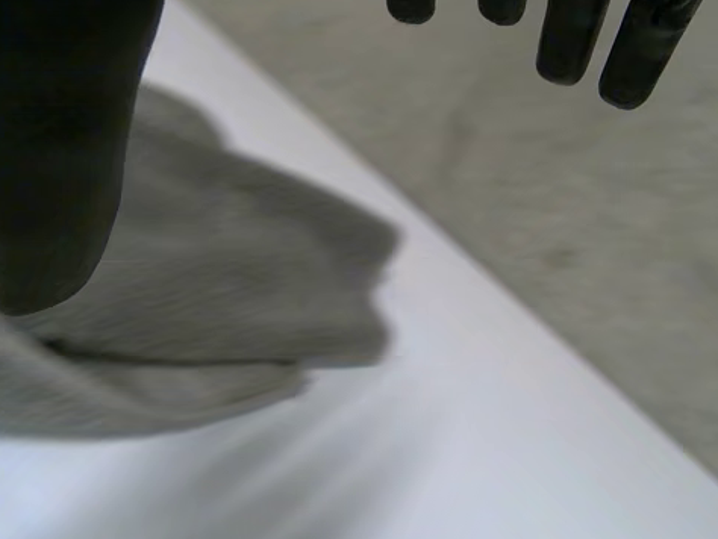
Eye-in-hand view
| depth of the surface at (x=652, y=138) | 581 mm |
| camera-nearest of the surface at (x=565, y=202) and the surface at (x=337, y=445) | The surface at (x=337, y=445) |
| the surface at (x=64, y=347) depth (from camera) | 288 mm |
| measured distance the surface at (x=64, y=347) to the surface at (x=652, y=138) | 550 mm |
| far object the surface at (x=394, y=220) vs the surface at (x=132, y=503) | The surface at (x=394, y=220) |
